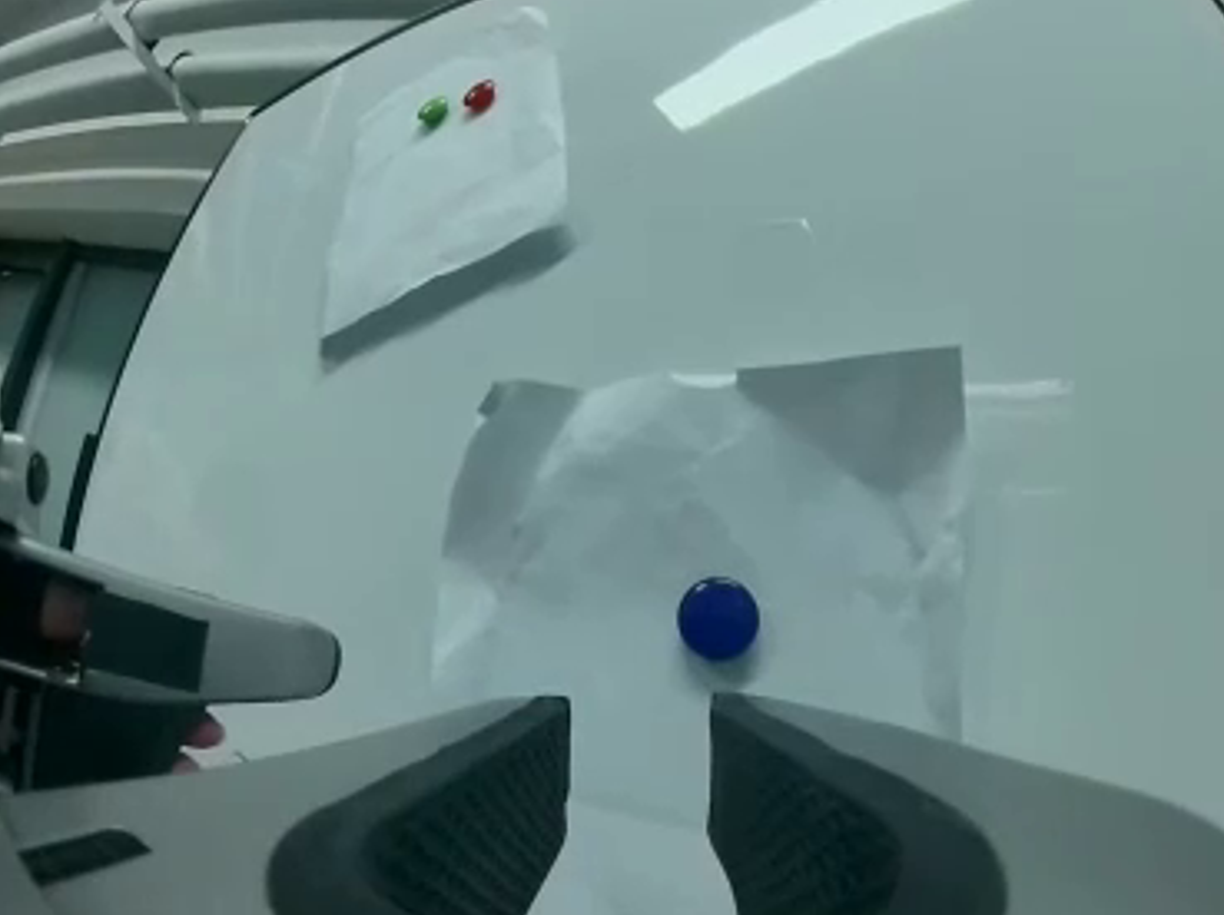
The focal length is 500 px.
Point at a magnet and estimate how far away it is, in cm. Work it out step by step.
Pixel: (718, 621)
Opposite edges: (718, 578), (718, 661)
Apparent size = 661 - 578 = 83 px
True size ≈ 3.0 cm
Depth = focal length * true size / apparent size = 500 * 3.0 / 83 = 18.1 cm
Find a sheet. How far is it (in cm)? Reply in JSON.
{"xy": [718, 482], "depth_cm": 19.1}
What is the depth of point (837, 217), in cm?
20.9
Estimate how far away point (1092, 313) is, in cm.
16.1
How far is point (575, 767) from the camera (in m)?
0.179
